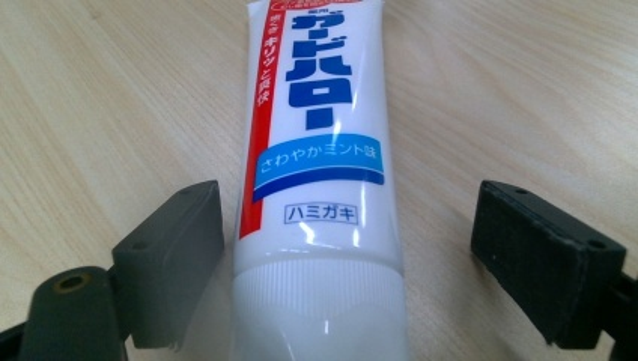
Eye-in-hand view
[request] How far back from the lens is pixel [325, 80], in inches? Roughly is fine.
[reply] 4 inches.
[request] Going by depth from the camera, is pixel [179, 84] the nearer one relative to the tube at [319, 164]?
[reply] No
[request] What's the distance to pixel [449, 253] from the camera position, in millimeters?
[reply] Pixel [449, 253] sits about 102 millimeters away.
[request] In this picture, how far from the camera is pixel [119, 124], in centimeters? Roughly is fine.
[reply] About 13 centimeters.
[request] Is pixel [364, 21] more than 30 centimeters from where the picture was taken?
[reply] No
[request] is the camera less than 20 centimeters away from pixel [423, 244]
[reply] Yes
